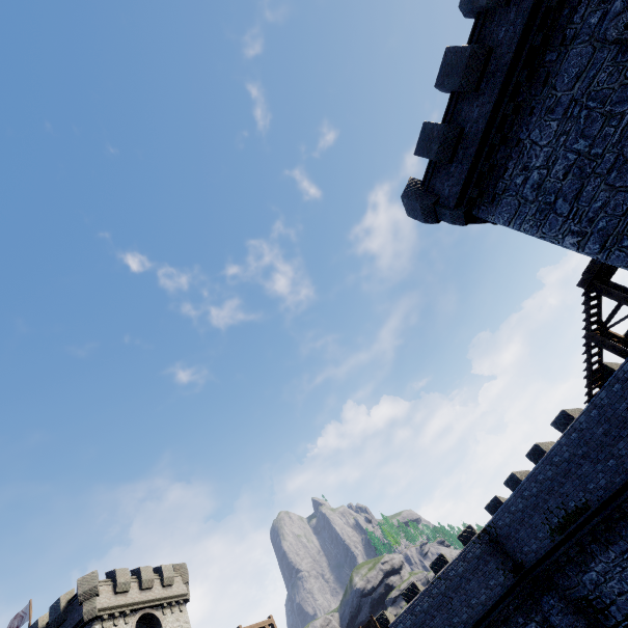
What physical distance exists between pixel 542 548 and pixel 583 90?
20.5 metres

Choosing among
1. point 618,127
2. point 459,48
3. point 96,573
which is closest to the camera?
point 618,127

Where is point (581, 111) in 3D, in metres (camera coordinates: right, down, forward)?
(8.69, -6.56, 10.96)

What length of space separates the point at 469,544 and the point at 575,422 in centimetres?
1032

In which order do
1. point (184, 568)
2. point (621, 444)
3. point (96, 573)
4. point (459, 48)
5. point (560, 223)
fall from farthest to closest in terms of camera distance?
point (184, 568)
point (96, 573)
point (621, 444)
point (459, 48)
point (560, 223)

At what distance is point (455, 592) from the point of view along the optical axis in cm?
1898

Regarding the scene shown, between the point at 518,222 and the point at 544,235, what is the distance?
1051 mm

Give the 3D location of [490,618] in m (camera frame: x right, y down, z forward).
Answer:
(9.58, 16.50, 17.88)

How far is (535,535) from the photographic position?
17.3 meters

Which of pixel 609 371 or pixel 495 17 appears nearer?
pixel 495 17

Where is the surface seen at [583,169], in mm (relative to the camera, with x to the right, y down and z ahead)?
(8909, -4755, 11126)

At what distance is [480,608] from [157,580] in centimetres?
2925

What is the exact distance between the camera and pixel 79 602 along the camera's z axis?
25.7 meters

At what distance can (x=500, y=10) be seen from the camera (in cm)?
1201

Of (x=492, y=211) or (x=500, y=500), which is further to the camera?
(x=500, y=500)

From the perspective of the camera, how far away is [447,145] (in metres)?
14.0

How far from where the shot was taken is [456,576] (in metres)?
19.3

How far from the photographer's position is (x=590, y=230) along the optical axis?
1122 cm

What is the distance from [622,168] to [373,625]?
26.3m

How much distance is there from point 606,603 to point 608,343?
40.6 ft

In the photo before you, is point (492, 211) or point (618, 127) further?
point (492, 211)

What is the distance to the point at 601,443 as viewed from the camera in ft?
47.2

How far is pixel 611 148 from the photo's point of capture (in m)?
10.5
